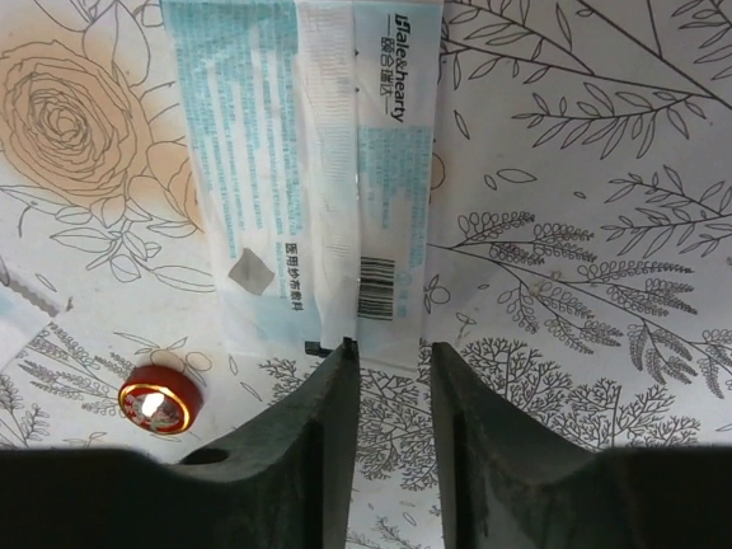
Q1. Would 'it's to the left of the small red cap at (160, 400)' be a correct hint for locating the packet at (306, 51) in this photo?
A1. no

Q2. To push the packet at (306, 51) toward the small red cap at (160, 400), which side of the packet at (306, 51) does my hand go on, right or left, from the camera's view?
A2. right

